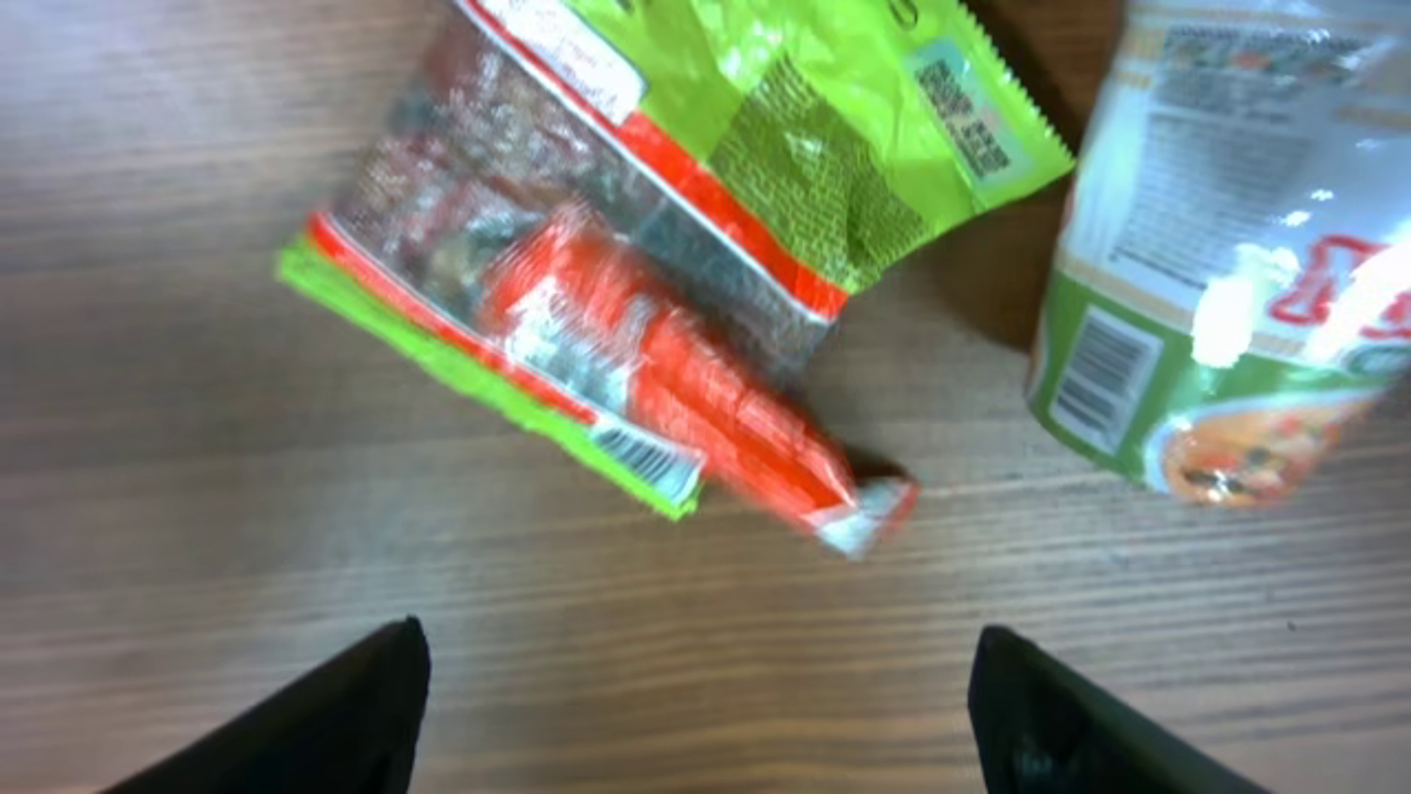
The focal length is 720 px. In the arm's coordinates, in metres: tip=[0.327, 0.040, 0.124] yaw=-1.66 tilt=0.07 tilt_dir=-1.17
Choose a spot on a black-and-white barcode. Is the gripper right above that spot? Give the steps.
Black-and-white barcode: at (1114, 356)
Where the gripper would land: (676, 373)
Gap right in the picture ≈ 0.103 m
Gap up in the picture ≈ 0.013 m
Picture right, in the arm's axes = (cos(yaw), sin(yaw)) = (cos(-1.66), sin(-1.66)) = (-0.089, -0.996)
Picture up, in the arm's axes = (-sin(yaw), cos(yaw)) = (0.996, -0.089)
Move = gap right × picture right + gap up × picture up = 0.103 × (-0.089, -0.996) + 0.013 × (0.996, -0.089) = (0.004, -0.104) m
Goal = tip + move = (0.327, 0.040) + (0.004, -0.104) = (0.331, -0.064) m
Length of the move = √(0.004² + (-0.104)²) = 0.104 m
Lined up (within 0.02 m)? 0.104 ≥ 0.02, so no
